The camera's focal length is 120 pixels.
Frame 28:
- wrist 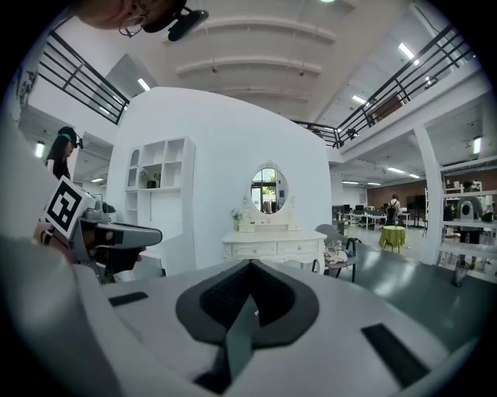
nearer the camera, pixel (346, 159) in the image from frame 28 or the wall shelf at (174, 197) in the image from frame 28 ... The wall shelf at (174, 197) in the image from frame 28
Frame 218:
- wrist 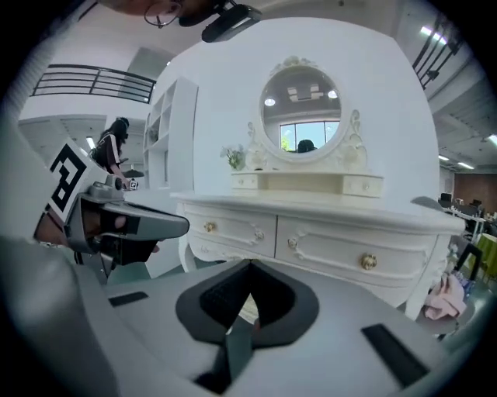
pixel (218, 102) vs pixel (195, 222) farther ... Pixel (218, 102)
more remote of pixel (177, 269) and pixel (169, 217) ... Pixel (177, 269)
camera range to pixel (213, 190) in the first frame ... 1.46 metres
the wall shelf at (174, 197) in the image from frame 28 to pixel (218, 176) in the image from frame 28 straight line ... 0.69 metres
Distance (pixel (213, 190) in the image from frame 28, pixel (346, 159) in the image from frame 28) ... 3.79 metres
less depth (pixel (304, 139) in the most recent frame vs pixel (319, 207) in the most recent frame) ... Pixel (319, 207) in the most recent frame
